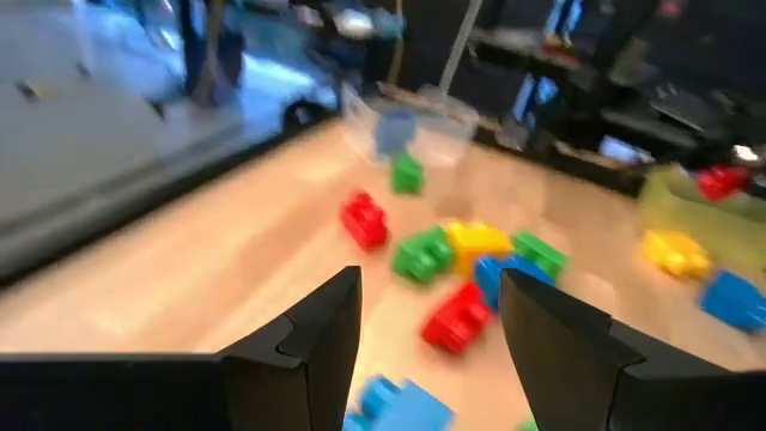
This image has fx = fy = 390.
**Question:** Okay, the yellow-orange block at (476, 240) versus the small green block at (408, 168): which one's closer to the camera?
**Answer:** yellow-orange block

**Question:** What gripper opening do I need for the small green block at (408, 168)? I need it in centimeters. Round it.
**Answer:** 4

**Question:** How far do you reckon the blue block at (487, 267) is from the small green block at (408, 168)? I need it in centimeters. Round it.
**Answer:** 20

